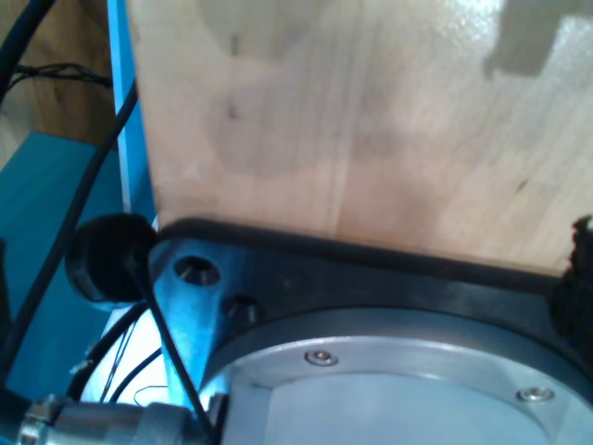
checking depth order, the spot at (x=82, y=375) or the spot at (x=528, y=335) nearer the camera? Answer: the spot at (x=528, y=335)
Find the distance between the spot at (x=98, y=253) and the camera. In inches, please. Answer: 5.9 in
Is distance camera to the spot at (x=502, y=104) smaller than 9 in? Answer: yes
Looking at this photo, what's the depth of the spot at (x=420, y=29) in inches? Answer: 3.9 in
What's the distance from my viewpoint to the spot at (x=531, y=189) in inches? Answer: 4.7 in
